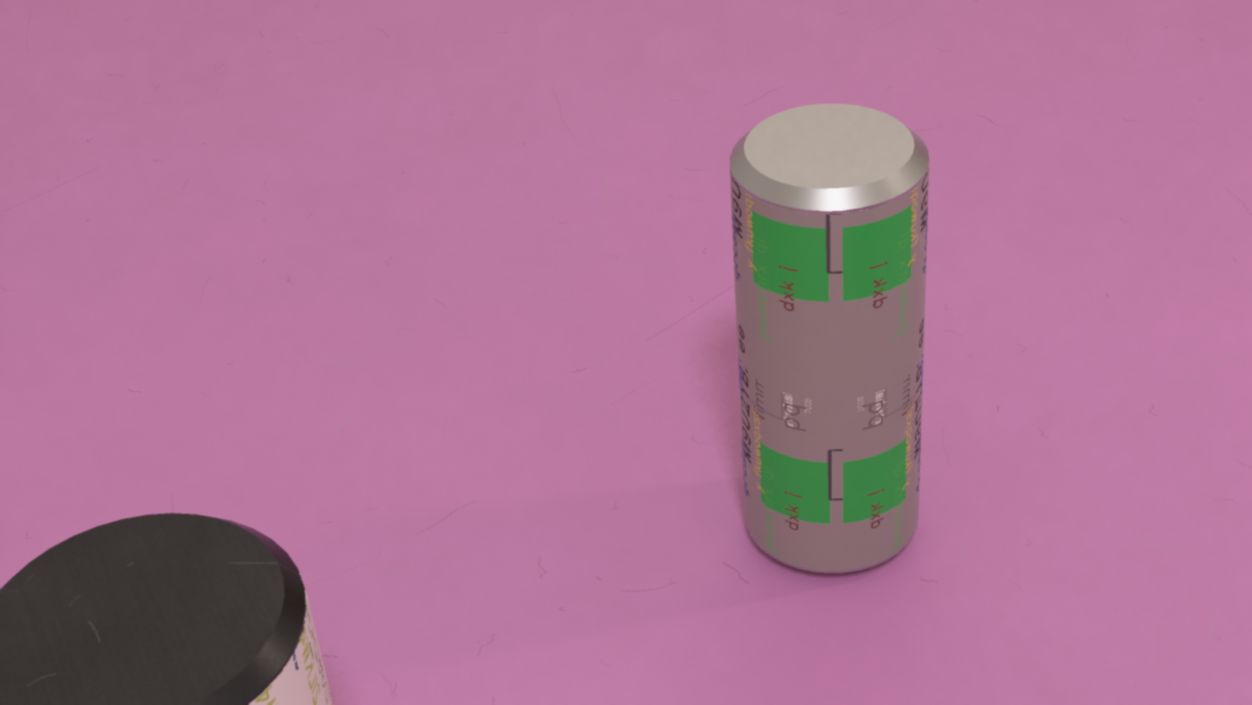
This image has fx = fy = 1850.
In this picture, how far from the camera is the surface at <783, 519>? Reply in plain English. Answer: From where the picture was taken, the surface at <783, 519> is about 542 mm away.
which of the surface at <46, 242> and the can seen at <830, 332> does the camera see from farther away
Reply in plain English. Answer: Of the surface at <46, 242> and the can seen at <830, 332>, the one with the larger depth is the surface at <46, 242>.
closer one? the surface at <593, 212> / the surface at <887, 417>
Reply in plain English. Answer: Weighing the surface at <593, 212> against the surface at <887, 417> for camera distance, the nearer is the surface at <887, 417>.
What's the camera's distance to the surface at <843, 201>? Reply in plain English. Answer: The range from the camera to the surface at <843, 201> is 473 mm.
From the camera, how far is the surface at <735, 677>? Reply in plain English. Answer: The distance from the camera to the surface at <735, 677> is 522 mm.
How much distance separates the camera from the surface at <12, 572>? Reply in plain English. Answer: The camera depth at the surface at <12, 572> is 580 mm.
